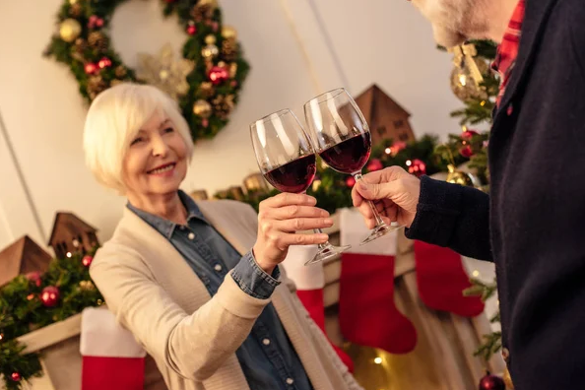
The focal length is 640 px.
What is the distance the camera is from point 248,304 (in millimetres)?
1161

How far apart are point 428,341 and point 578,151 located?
78.1 inches

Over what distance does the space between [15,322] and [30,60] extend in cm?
137

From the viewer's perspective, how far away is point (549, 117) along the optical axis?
2.24 ft

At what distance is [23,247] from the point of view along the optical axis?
2.31m

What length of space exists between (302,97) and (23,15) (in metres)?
1.41

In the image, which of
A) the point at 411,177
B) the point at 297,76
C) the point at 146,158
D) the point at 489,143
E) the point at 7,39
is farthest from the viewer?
the point at 297,76

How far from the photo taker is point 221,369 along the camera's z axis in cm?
143

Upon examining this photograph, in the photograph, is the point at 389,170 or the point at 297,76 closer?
the point at 389,170

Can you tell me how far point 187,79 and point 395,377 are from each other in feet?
5.36

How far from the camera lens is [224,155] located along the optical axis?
10.2ft

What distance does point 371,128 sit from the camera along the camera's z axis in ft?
9.92

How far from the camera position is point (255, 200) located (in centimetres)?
242

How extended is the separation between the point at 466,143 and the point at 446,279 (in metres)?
0.56

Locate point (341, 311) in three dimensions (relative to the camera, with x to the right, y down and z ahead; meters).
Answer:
(0.18, 0.43, 2.35)

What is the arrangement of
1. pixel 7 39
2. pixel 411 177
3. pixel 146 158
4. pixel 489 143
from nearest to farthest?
pixel 489 143 < pixel 411 177 < pixel 146 158 < pixel 7 39

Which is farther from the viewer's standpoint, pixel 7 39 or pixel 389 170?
pixel 7 39

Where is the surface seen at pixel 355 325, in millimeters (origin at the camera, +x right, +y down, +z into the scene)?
(230, 479, 2333)

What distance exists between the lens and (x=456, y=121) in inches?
143

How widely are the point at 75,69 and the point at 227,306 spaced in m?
1.97

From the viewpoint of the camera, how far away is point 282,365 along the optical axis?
1529mm

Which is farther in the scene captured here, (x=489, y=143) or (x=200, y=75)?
(x=200, y=75)

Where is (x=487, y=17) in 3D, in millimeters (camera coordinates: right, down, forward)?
(257, -235, 840)
